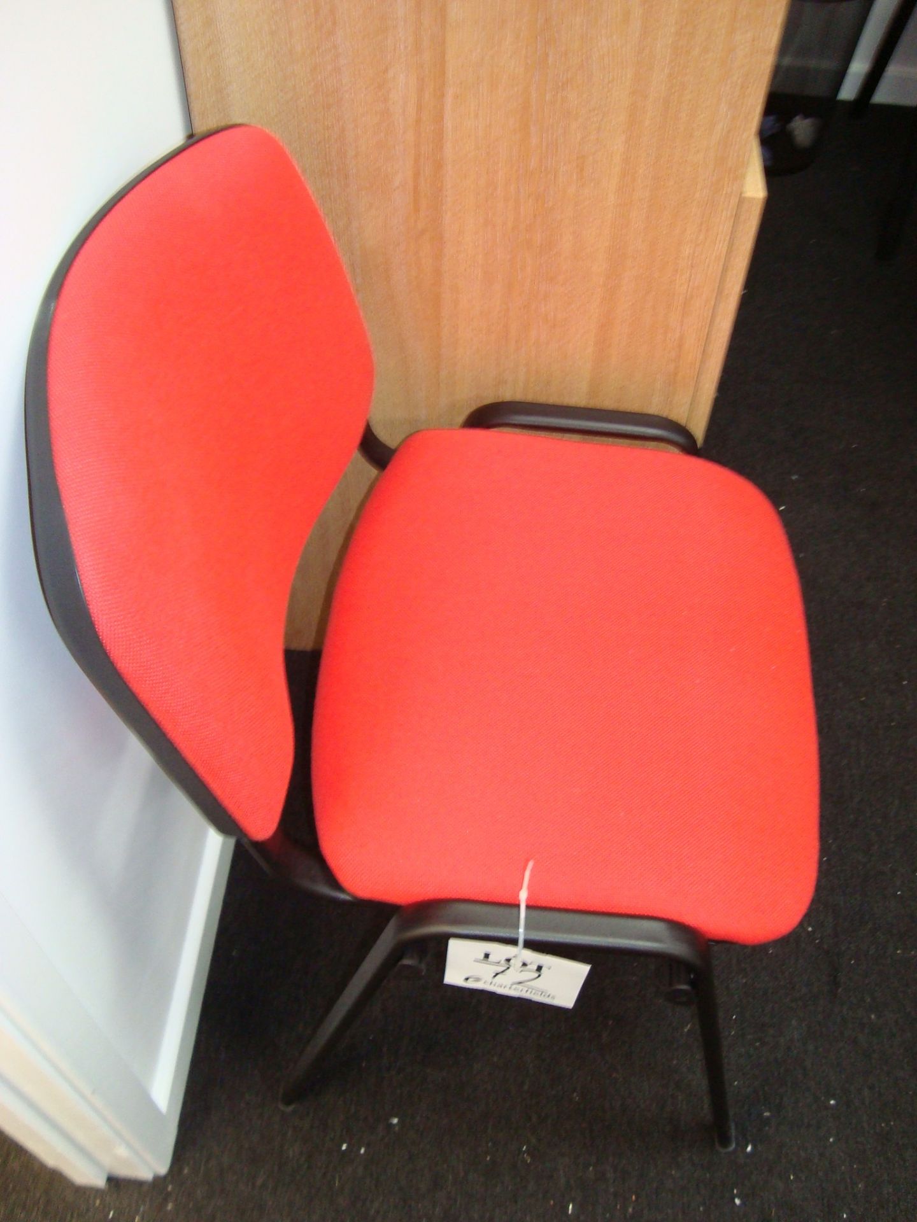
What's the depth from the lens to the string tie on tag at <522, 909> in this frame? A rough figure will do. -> 88 centimetres
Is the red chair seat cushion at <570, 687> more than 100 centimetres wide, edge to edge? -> No
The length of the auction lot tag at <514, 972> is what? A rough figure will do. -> 11 centimetres
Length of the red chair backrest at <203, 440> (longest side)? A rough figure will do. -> 44 centimetres
